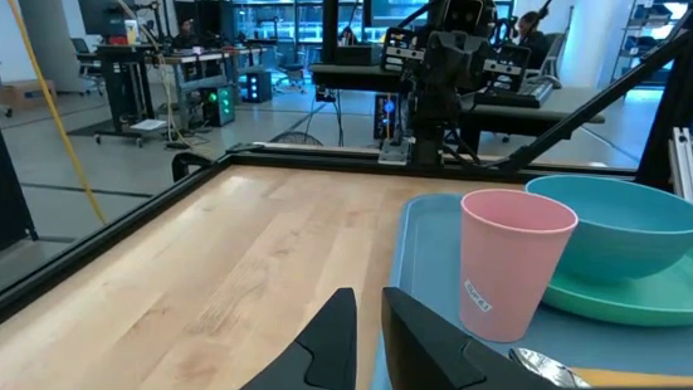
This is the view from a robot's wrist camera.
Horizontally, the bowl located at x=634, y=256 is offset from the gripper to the right.
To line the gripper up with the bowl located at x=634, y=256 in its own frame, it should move 251 mm to the right and 83 mm down.
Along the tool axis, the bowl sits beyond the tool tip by 220 mm.
